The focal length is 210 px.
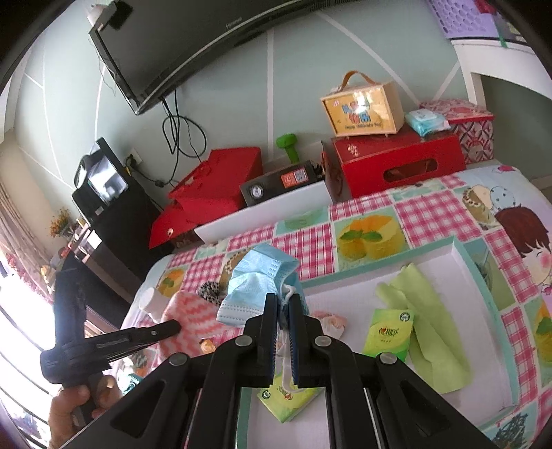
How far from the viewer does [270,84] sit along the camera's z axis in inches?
21.37

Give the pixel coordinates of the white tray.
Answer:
(476,276)

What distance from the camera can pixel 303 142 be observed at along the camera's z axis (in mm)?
667

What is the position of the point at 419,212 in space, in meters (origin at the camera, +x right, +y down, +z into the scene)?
(0.232, -0.051, 0.294)

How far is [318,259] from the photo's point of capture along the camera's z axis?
33.9 cm

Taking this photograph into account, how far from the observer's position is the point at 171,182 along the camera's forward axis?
0.845 m

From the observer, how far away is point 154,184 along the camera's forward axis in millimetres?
871

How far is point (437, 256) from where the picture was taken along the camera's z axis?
0.739 ft

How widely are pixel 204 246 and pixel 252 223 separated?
0.491ft

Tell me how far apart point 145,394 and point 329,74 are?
29.61 inches

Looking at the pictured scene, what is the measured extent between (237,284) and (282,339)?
4.5 centimetres

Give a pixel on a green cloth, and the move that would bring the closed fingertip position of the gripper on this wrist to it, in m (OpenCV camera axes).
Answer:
(431, 311), offset (0.170, 0.039, 0.056)

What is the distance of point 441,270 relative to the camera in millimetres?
212

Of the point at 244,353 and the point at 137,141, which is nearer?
the point at 244,353

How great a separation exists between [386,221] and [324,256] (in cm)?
12.0

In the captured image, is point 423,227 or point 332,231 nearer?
point 423,227

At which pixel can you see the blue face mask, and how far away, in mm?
(257, 280), 129 mm

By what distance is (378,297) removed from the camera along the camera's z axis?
0.239m

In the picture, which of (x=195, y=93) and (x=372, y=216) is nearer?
(x=372, y=216)

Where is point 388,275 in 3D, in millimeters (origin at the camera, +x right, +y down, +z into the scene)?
(143, 42, 250)
